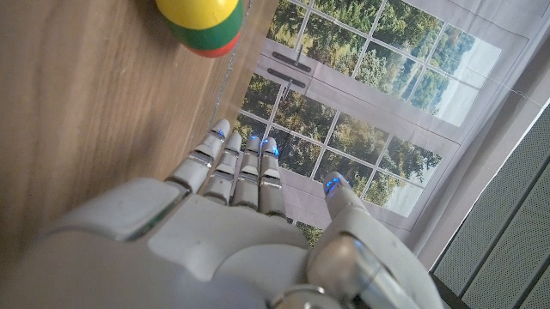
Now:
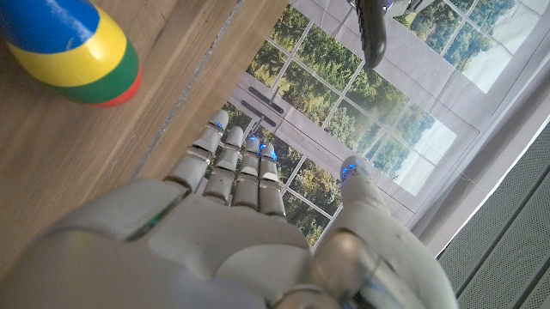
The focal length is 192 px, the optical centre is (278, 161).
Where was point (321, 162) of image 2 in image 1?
[357, 113]
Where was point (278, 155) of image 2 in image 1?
[311, 117]
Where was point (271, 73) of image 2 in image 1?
[292, 32]
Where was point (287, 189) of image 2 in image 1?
[326, 147]
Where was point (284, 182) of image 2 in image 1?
[323, 142]
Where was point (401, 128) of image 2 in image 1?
[437, 57]
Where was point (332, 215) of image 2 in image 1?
[374, 165]
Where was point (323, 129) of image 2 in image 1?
[354, 78]
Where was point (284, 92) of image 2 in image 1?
[308, 49]
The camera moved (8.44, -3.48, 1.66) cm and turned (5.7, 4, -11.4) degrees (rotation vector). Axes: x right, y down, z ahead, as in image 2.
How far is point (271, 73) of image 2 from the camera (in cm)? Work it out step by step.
Match in image 1: (292, 32)
Lens distortion: small, but non-square pixels can throw off triangulation
Depth ≈ 58.6 cm
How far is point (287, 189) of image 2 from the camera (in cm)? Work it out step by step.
Match in image 1: (326, 147)
Lens distortion: small
Corrected for the turn = (326, 147) rotated by (-5.7, -4, 11.4) degrees = (312, 174)
Parallax in x = 312 - 287 = 25 px
Pixels from centre = 312 - 278 = 34 px
Depth = (focal length × move right - pixels from centre × move ahead) / parallax = (192 × 8.44 - 34 × 1.66) / 25 = (1620.48 - 56.44) / 25 = 1564.04 / 25 = 62.6 cm
